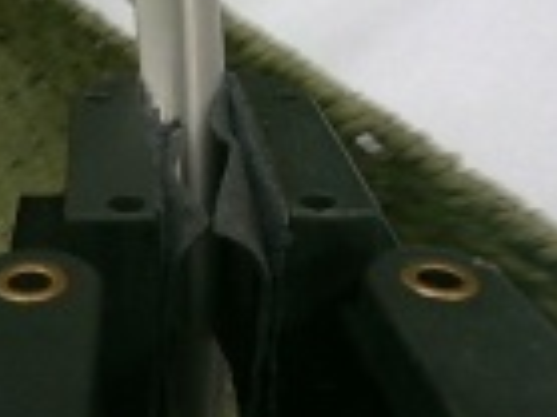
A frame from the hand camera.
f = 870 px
Measured from the camera, the point at <270, 14> is 36.6 centimetres away.
The distance between the lens and the point at <546, 378> is 7.0 centimetres.
Comparing how far the point at <486, 366> and the point at <138, 130> are from the camera, the farther is the point at <138, 130>.
In this image, the depth of the point at <430, 270> is roughly 8.3 centimetres.
In this photo, of the point at <110, 50> and the point at <526, 326>, the one closer to the camera is the point at <526, 326>.
A straight line from the point at <486, 366> to the point at <546, 378> would be 0.4 centimetres long.
